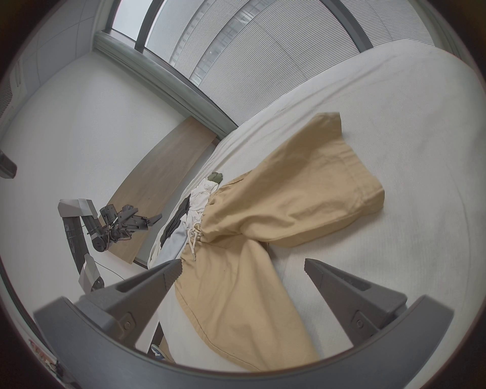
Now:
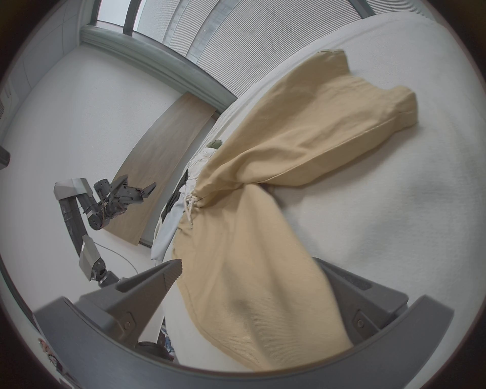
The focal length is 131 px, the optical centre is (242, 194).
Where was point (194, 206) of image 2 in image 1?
[197, 240]
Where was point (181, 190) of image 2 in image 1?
[182, 218]
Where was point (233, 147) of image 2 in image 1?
[238, 203]
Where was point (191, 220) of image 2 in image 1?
[194, 252]
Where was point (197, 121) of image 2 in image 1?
[198, 146]
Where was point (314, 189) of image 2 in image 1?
[298, 250]
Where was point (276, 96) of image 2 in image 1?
[276, 161]
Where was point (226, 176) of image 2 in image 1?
[232, 228]
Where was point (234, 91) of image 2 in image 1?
[234, 119]
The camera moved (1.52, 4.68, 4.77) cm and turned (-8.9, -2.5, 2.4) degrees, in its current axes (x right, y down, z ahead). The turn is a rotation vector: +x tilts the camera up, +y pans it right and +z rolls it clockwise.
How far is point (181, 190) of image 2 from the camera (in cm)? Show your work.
Same point in image 1: (182, 218)
Lens distortion: small
With the camera's turn undone = (182, 218) rotated by (8.9, 2.5, -2.4) degrees = (190, 199)
Disparity in x = 190 - 181 = 9 px, too small to triangulate
Depth ≈ 49.3 cm
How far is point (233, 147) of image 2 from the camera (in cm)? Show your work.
Same point in image 1: (238, 203)
Lens distortion: small
With the camera's turn undone = (238, 203) rotated by (8.9, 2.5, -2.4) degrees = (244, 183)
Disparity in y = 183 - 147 = 36 px
Pixels from centre = 183 - 194 = -11 px
Depth = (focal length * move down - pixels from centre * move ahead) / disparity = (131 * 4.68 - (-11) * 4.77) / 36 = (613.08 - (-52.47)) / 36 = 665.55 / 36 = 18.5 cm
